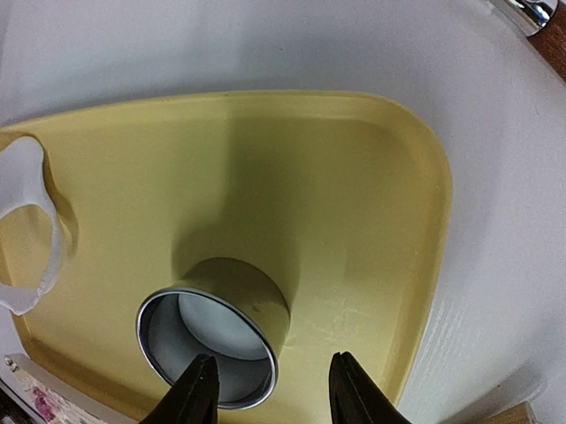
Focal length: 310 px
Question: A person stands across from the camera looking straight at it. To that person, is the round white wrapper at (51, 254) on the right or left side of the cutter at (232, 305)?
Answer: Right.

Question: Suppose the round white wrapper at (51, 254) is centered in the frame; which way should the camera turn to center the cutter at (232, 305) instead, right or left?
Answer: Right.

Question: To bring the camera into contact with one of the round white wrapper at (51, 254) or the cutter at (232, 305), which needs more travel?
Answer: The round white wrapper.

